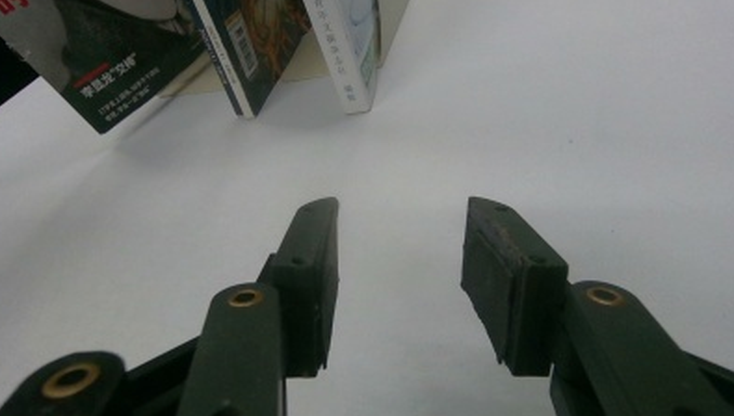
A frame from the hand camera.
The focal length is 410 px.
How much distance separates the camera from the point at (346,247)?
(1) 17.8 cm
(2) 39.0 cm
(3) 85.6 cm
(1)
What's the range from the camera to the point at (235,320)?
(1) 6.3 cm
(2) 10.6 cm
(1)
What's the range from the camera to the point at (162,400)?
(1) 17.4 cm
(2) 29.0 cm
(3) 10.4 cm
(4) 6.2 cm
(4)
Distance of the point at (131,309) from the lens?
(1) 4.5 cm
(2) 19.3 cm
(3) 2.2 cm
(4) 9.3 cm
(2)
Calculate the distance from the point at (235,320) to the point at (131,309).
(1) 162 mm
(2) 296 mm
(1)
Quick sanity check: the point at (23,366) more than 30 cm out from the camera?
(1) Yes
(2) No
(2)
